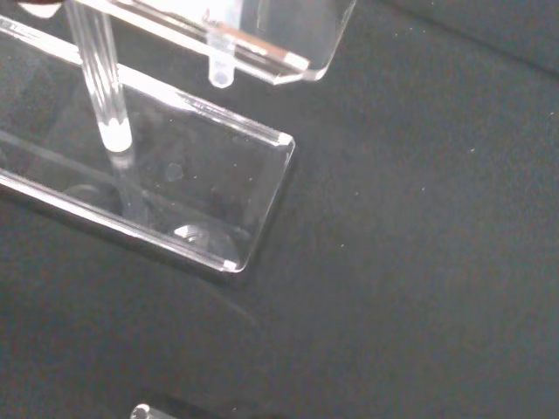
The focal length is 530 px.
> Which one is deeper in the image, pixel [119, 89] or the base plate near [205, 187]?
The base plate near [205, 187], it's more distant.
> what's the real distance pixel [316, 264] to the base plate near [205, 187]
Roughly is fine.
It's about 8 cm.
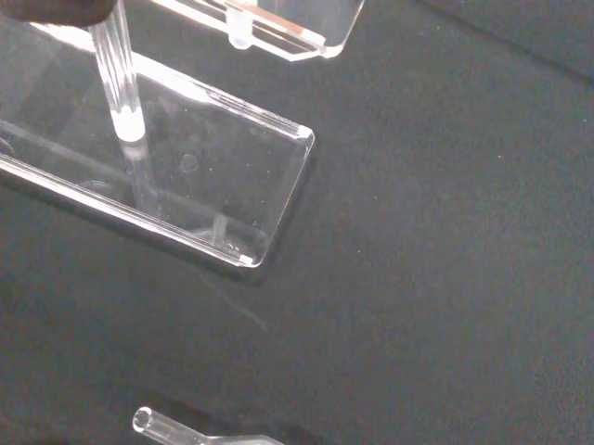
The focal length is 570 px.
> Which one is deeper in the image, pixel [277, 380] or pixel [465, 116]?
Pixel [465, 116], it's more distant.
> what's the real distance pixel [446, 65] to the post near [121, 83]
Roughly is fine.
It's about 22 cm.
